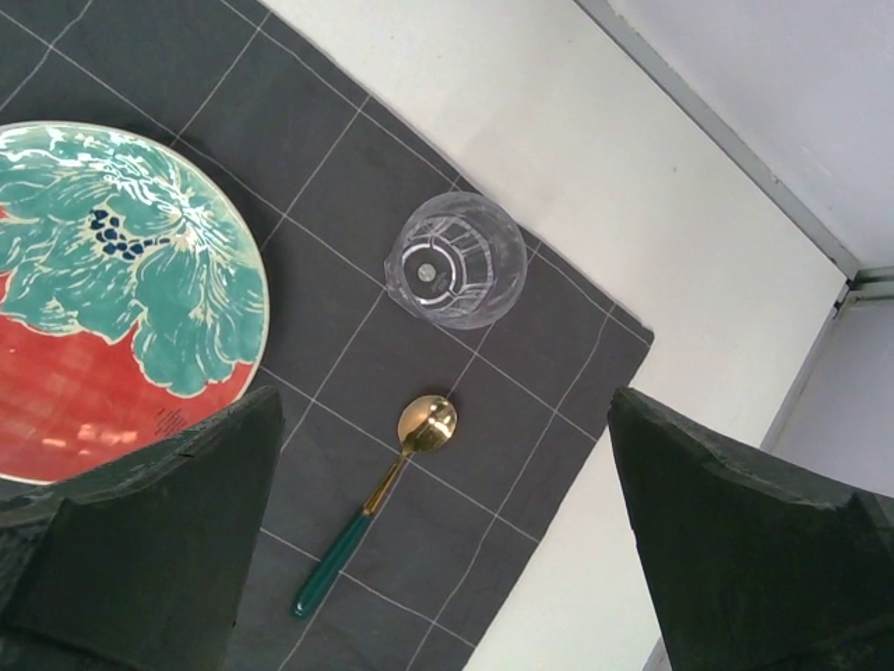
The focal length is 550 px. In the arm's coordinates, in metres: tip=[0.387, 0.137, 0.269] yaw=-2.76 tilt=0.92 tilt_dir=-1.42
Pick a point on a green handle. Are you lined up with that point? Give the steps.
Green handle: at (317, 583)
Where the gripper would land if it went straight down: (341, 354)
Gap right in the picture ≈ -0.018 m
Gap up in the picture ≈ -0.164 m
Picture right, in the arm's axes = (cos(yaw), sin(yaw)) = (cos(-2.76), sin(-2.76)) = (-0.928, -0.372)
Picture up, in the arm's axes = (-sin(yaw), cos(yaw)) = (0.372, -0.928)
Move = gap right * picture right + gap up * picture up = -0.018 * (-0.928, -0.372) + (-0.164) * (0.372, -0.928) = (-0.044, 0.159) m
Target = tip + move = (0.387, 0.137) + (-0.044, 0.159) = (0.343, 0.296) m
Distance to move = sqrt((-0.044)^2 + 0.159^2) = 0.165 m
Lined up (within 0.02 m)? 0.165 >= 0.02, so no
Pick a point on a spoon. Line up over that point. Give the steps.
Spoon: at (426, 425)
Where the gripper would land if it went straight down: (341, 354)
Gap right in the picture ≈ 0.057 m
Gap up in the picture ≈ -0.051 m
Picture right, in the arm's axes = (cos(yaw), sin(yaw)) = (cos(-2.76), sin(-2.76)) = (-0.928, -0.372)
Picture up, in the arm's axes = (-sin(yaw), cos(yaw)) = (0.372, -0.928)
Move = gap right * picture right + gap up * picture up = 0.057 * (-0.928, -0.372) + (-0.051) * (0.372, -0.928) = (-0.072, 0.026) m
Target = tip + move = (0.387, 0.137) + (-0.072, 0.026) = (0.315, 0.163) m
Distance to move = sqrt((-0.072)^2 + 0.026^2) = 0.077 m
Lined up before the move (within 0.02 m)? 0.077 >= 0.02, so no
